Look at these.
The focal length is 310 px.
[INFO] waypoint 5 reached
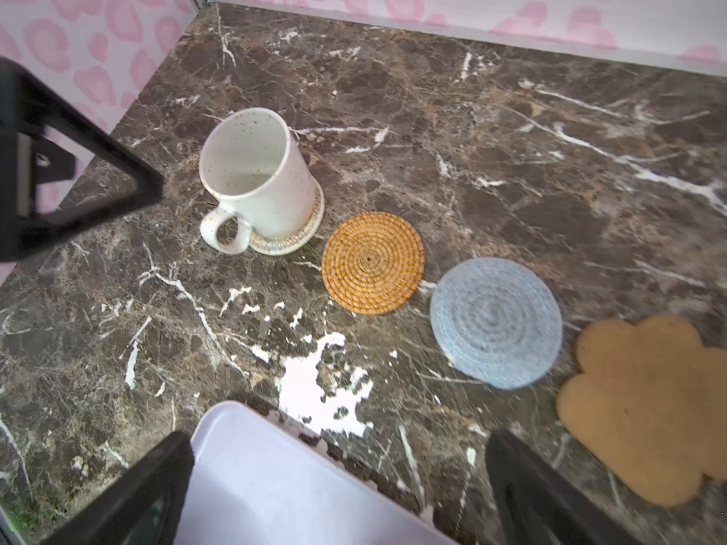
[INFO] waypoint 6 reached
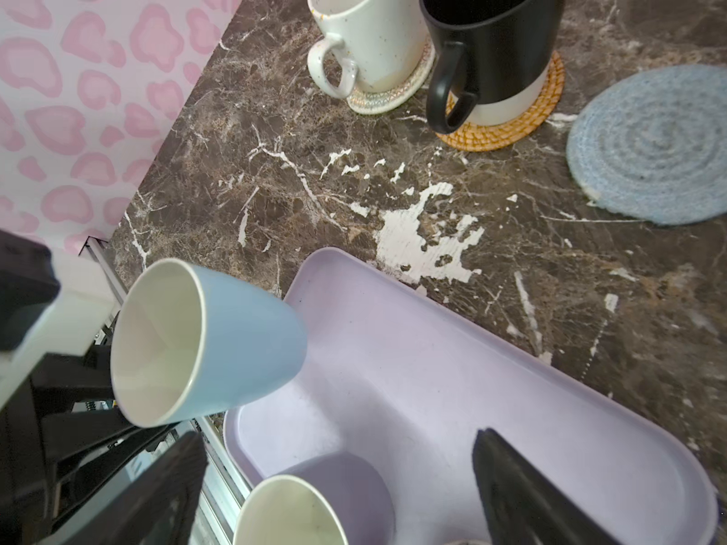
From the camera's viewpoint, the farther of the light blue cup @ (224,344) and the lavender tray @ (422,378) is the lavender tray.
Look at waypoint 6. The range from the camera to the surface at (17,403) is 5.0 in.
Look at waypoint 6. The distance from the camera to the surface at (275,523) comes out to 8.2 in.
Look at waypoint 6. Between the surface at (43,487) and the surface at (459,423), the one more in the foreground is the surface at (43,487).
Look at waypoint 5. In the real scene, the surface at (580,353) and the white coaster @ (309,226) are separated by 10.6 in, point to point.
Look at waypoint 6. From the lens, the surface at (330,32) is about 10.3 in away.
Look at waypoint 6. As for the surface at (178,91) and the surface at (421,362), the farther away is the surface at (178,91).
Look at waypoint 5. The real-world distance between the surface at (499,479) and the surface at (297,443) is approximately 8.8 in.
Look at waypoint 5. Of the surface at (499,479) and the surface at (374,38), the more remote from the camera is the surface at (374,38).
